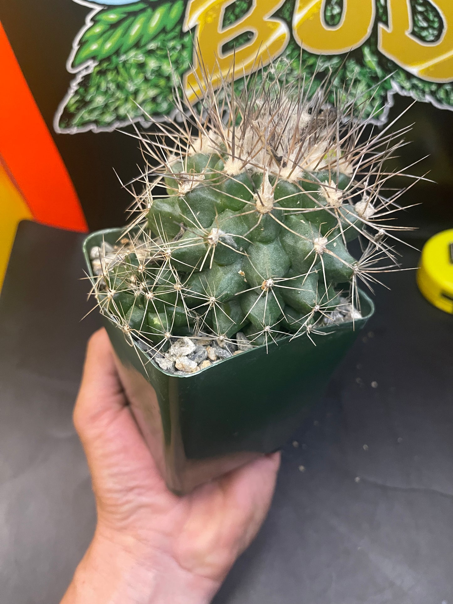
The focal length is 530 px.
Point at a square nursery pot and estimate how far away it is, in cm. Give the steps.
Location: (226, 396)
Opposite edges: (131, 410), (327, 381)
Span in the image = √((327 - 131)² + (410 - 381)²) = 198 px
True span ≈ 8.9 cm
Depth = focal length · true span / span in the image = 530 · 8.9 / 198 = 23.8 cm
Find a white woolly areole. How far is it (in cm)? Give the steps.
Location: (264, 196)
Opposite edges: (263, 213), (266, 170)
Span in the image = √((266 - 263)² + (213 - 170)²) = 43 px
True span ≈ 1.5 cm
Depth = focal length · true span / span in the image = 530 · 1.5 / 43 = 18.5 cm
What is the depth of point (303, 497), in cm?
33.0
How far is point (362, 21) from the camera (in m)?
0.334
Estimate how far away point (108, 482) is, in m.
0.309
